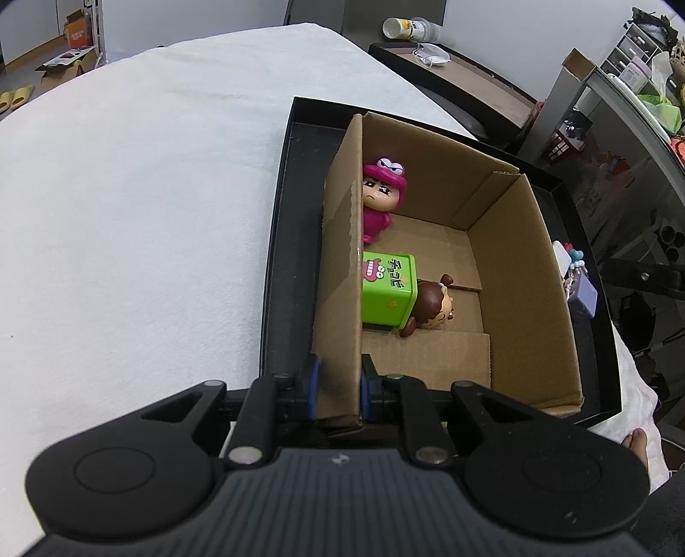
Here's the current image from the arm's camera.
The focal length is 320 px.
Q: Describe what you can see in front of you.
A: My gripper is at the wall of a brown cardboard box that sits in a black tray on a white-covered table. Inside the box are a pink figure with a frowning face, a bright green container and a toy with a brown-haired head. Other small items lie in the tray to the right of the box, and there is clutter in the background.
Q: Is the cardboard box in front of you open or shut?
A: The cardboard box is open at the top.
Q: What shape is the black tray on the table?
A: Rectangular, with raised edges
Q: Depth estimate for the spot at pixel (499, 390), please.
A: 0.219 metres
